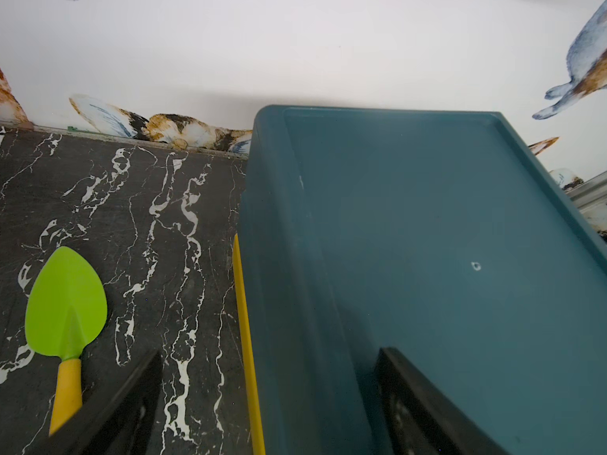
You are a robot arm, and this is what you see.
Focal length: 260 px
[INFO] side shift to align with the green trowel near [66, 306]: Left 208 mm.
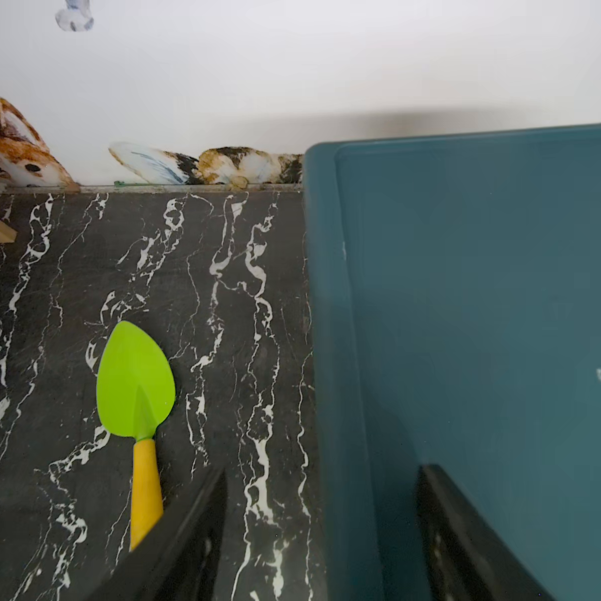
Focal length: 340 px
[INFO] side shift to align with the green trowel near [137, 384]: Left 176 mm.
